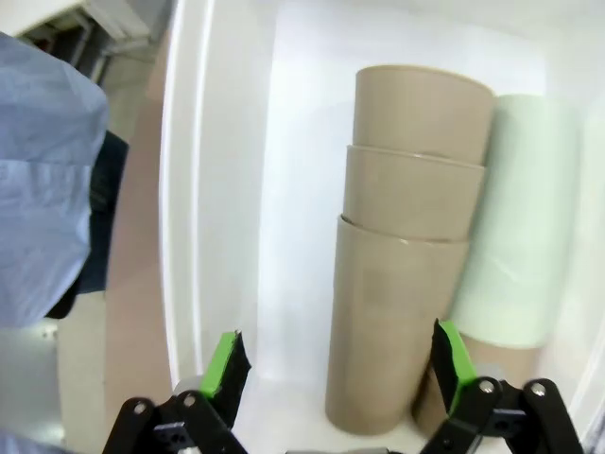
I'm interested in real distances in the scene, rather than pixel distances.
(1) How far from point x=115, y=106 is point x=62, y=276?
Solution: 167 cm
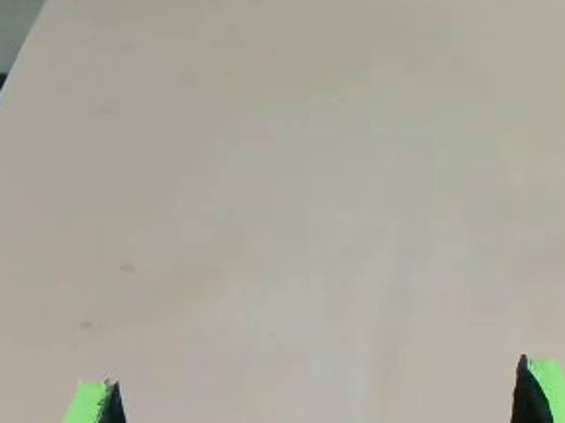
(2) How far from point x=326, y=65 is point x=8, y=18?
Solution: 167 cm
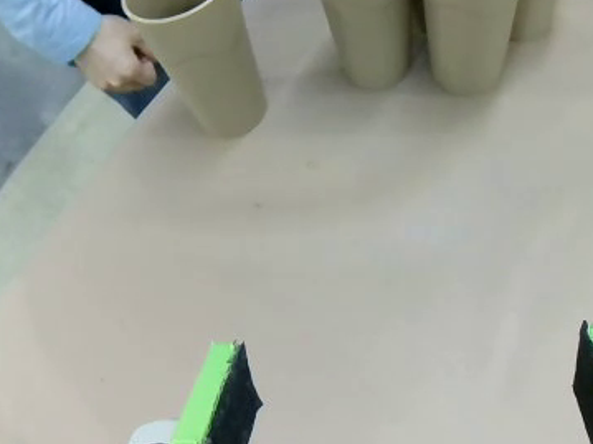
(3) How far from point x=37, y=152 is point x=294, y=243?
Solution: 164 cm
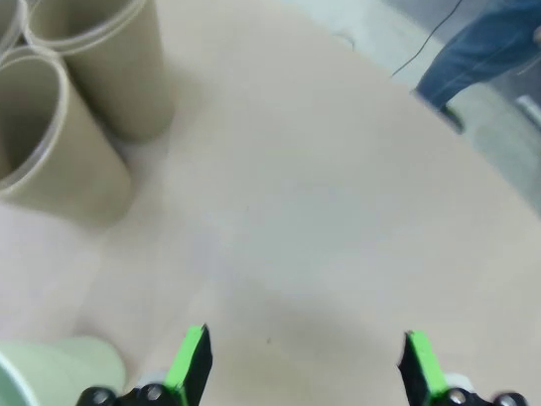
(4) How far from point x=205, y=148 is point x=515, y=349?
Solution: 38 cm
